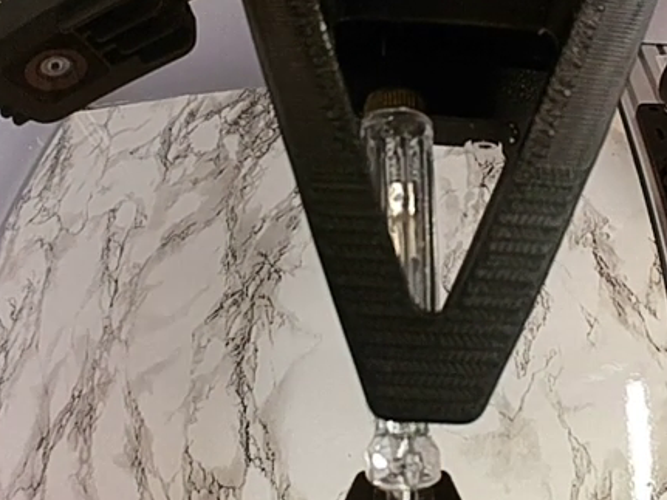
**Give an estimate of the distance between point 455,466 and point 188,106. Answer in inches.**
19.6 in

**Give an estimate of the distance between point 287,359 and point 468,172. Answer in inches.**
8.9 in

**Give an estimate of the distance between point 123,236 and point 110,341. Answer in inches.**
4.6 in

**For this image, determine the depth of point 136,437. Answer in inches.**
15.0 in

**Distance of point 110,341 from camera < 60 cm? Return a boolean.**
true

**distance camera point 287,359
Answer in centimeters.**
39.2 cm

